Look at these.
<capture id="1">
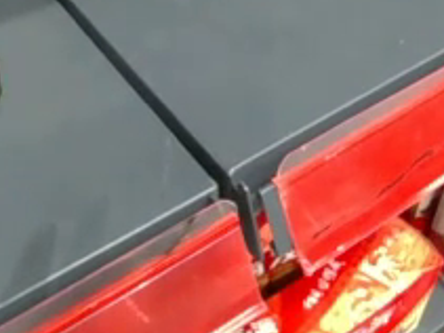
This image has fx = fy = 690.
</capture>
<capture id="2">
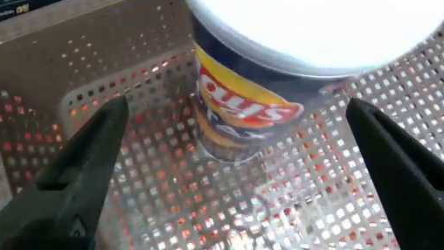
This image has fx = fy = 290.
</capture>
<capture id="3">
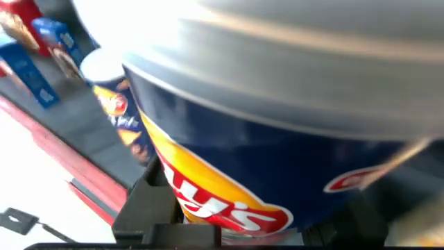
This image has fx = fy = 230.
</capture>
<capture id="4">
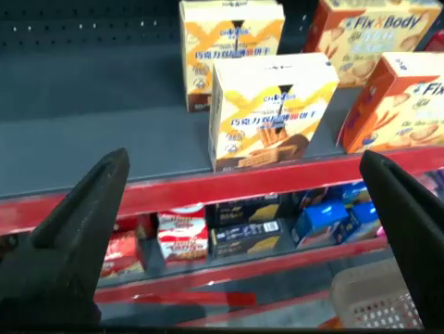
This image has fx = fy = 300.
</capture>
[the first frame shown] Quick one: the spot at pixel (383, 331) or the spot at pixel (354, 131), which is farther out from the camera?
The spot at pixel (383, 331), I'd say.
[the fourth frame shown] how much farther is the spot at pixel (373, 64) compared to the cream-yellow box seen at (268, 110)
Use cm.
Looks like 15.7 centimeters.
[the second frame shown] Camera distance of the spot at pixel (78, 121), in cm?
Approximately 25.3 centimeters.
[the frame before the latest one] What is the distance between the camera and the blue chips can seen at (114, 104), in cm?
It's 26.4 centimeters away.
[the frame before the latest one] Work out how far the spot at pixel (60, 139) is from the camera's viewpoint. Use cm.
Looks like 42.6 centimeters.
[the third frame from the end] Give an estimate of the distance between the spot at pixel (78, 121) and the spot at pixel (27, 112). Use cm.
~4.3 centimeters
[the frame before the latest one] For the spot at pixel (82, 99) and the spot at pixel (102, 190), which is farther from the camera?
The spot at pixel (82, 99).
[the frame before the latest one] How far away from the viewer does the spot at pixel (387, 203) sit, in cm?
Roughly 33.2 centimeters from the viewpoint.
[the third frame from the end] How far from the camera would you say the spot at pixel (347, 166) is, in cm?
Maybe 26.5 centimeters.
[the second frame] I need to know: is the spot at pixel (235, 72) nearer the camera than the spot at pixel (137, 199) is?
yes
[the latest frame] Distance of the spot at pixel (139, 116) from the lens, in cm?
It's 40.0 centimeters away.
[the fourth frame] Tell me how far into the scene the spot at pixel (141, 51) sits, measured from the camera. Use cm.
47.5 centimeters, roughly.
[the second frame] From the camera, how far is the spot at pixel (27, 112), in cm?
It's 21.8 centimeters away.
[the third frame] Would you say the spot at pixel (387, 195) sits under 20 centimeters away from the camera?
no
